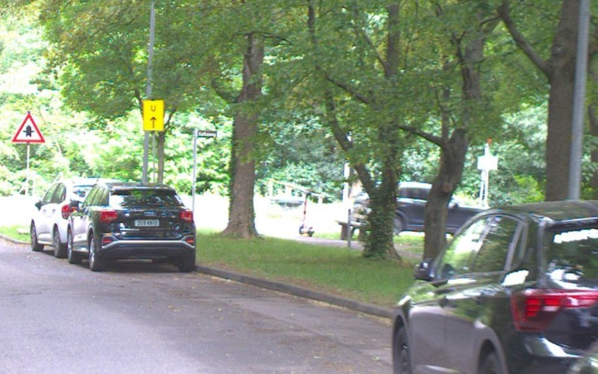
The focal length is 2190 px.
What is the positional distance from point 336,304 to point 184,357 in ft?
26.8

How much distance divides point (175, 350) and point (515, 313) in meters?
8.72

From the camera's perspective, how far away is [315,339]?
2147cm

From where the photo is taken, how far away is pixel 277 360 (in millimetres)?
19008

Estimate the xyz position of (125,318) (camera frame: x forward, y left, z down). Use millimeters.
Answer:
(24396, 1942, 1468)

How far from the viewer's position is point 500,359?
41.4 feet

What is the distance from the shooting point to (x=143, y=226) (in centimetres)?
3662

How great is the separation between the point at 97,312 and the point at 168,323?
183cm

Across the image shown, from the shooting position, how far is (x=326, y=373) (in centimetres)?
1799

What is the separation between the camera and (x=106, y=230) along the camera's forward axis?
1444 inches

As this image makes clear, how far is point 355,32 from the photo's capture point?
1503 inches

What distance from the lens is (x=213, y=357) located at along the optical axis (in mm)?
19557

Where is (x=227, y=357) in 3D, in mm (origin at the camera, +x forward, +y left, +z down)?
(19480, 636, 1510)

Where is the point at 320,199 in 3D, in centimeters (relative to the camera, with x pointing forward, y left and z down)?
(7052, -69, 40)

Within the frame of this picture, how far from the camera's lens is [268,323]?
2388 centimetres
